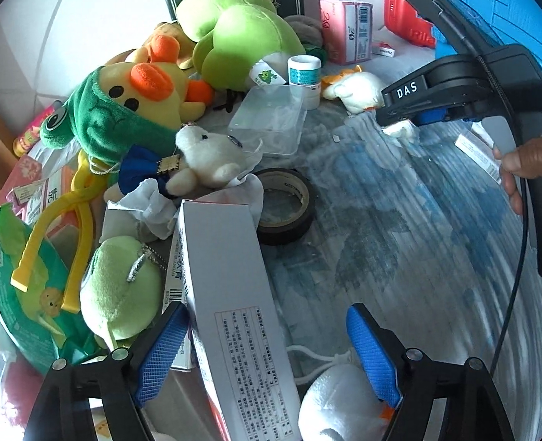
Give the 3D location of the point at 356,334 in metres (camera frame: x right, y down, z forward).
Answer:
(0.040, 0.052, 0.094)

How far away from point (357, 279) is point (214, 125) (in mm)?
209

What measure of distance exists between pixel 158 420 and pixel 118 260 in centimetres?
10.8

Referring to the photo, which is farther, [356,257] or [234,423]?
[356,257]

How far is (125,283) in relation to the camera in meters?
0.100

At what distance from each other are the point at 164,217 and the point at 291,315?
0.095m

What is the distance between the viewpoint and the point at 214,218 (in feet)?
0.393

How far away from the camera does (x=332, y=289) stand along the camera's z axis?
138 millimetres

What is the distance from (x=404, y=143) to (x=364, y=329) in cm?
19.5

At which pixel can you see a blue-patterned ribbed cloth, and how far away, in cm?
(408, 247), 14.8 cm

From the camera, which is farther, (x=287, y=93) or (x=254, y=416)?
(x=287, y=93)

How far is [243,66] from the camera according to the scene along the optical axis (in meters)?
0.217

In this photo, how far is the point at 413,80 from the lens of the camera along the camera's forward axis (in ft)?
0.374

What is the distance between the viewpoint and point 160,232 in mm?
135

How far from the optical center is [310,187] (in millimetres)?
161

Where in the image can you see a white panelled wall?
(80, 35)

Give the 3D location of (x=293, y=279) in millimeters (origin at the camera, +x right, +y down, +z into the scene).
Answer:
(14, 37, 145)

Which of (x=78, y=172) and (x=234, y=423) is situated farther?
(x=78, y=172)

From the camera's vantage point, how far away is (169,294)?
118mm
